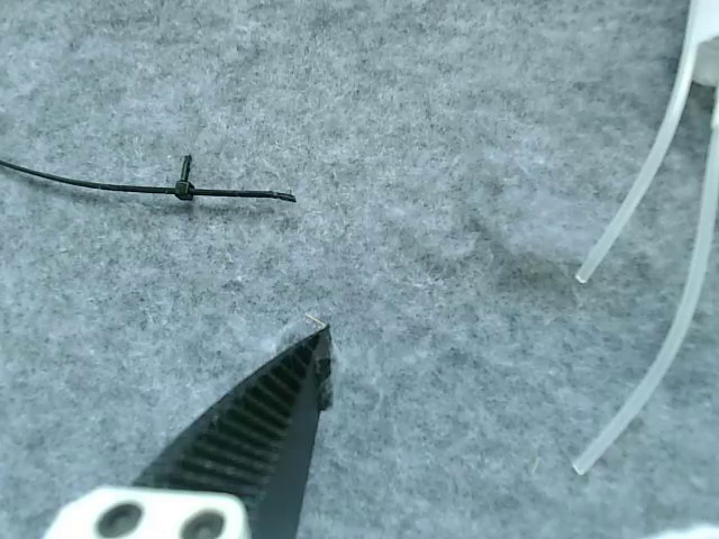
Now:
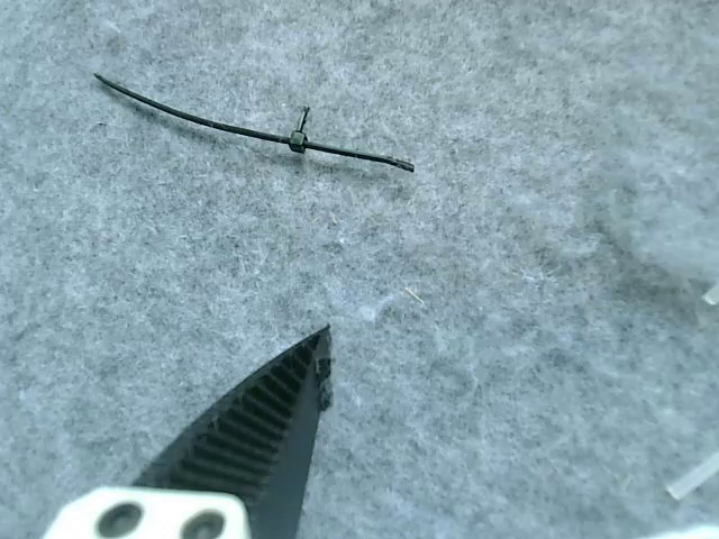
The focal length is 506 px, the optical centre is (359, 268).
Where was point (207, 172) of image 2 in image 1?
[105, 233]
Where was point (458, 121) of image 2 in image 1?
[333, 146]
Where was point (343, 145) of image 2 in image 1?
[229, 186]
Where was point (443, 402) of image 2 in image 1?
[356, 418]
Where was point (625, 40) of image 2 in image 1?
[473, 47]
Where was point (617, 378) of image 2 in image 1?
[512, 367]
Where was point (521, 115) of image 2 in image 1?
[390, 131]
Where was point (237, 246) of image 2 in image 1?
[142, 300]
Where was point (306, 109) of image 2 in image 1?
[187, 158]
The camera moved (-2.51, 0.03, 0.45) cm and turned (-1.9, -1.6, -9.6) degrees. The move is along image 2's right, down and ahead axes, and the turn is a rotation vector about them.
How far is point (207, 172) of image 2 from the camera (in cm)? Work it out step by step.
Match in image 1: (105, 233)
Lens distortion: small
With the camera's turn undone = (105, 233) rotated by (1.9, 1.6, 9.6) degrees = (132, 176)
Shift in x = 132 − 207 = -75 px
Pixels from centre = 132 − 359 = -227 px
Depth = (focal length × move right − pixels from centre × move ahead) / shift = (506 × (-2.51) − (-227) × 0.45) / (-75) = (-1270.06 − (-102.15)) / (-75) = -1167.91 / (-75) = 15.6 cm
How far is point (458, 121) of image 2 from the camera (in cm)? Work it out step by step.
Match in image 1: (333, 146)
Lens distortion: small
With the camera's turn undone = (333, 146) rotated by (1.9, 1.6, 9.6) degrees = (369, 127)
Shift in x = 369 − 458 = -89 px
Pixels from centre = 369 − 359 = 10 px
Depth = (focal length × move right − pixels from centre × move ahead) / shift = (506 × (-2.51) − 10 × 0.45) / (-89) = (-1270.06 − 4.5) / (-89) = -1274.56 / (-89) = 14.3 cm
